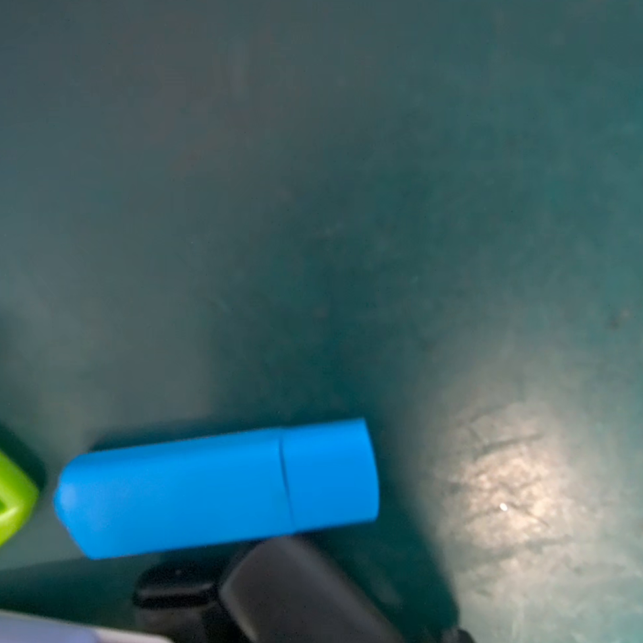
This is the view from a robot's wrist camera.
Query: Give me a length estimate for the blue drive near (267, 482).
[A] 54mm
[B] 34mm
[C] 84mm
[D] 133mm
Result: [A] 54mm
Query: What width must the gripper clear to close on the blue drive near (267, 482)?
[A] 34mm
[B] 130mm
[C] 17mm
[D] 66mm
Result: [C] 17mm
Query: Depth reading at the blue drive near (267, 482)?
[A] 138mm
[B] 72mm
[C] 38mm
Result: [B] 72mm
